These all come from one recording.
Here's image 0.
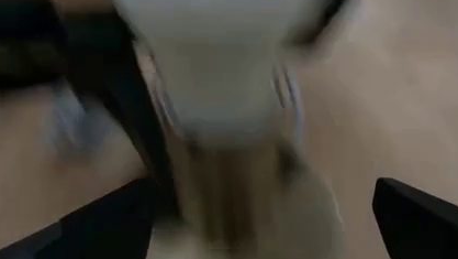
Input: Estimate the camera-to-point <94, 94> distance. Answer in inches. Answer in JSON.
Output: {"value_in": 6.5}
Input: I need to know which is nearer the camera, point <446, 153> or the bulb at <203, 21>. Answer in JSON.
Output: {"value": "bulb at <203, 21>"}
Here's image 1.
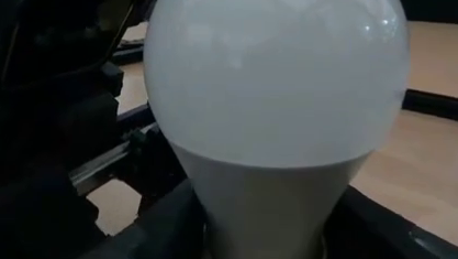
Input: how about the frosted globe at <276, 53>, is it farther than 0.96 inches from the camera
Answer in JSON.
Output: {"value": true}
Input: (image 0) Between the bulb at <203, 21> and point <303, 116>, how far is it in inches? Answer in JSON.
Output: {"value_in": 6.5}
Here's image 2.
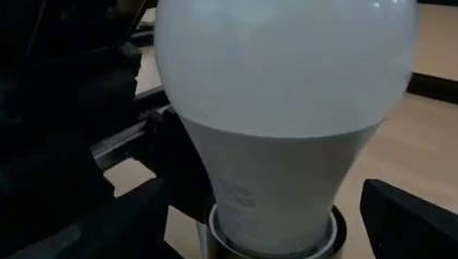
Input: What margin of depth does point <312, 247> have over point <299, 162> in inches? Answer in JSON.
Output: {"value_in": 1.0}
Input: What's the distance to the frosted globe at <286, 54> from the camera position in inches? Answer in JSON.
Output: {"value_in": 2.7}
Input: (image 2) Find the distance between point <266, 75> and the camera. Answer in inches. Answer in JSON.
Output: {"value_in": 2.7}
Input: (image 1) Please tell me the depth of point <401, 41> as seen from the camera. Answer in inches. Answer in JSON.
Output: {"value_in": 2.6}
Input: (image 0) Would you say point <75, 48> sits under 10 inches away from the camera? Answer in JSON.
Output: {"value": true}
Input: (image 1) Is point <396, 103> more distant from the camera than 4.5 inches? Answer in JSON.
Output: {"value": false}
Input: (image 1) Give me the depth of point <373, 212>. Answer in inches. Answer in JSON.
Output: {"value_in": 3.2}
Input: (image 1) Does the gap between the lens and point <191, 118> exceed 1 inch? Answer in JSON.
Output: {"value": true}
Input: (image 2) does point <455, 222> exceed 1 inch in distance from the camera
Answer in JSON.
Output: {"value": true}
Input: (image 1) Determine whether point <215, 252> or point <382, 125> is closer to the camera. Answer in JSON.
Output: {"value": "point <382, 125>"}
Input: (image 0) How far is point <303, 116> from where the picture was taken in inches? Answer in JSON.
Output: {"value_in": 9.1}
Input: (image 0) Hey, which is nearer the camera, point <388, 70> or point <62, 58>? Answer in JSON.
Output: {"value": "point <62, 58>"}
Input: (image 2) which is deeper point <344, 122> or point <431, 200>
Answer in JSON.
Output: {"value": "point <431, 200>"}
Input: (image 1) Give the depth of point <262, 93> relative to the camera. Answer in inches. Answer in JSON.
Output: {"value_in": 2.4}
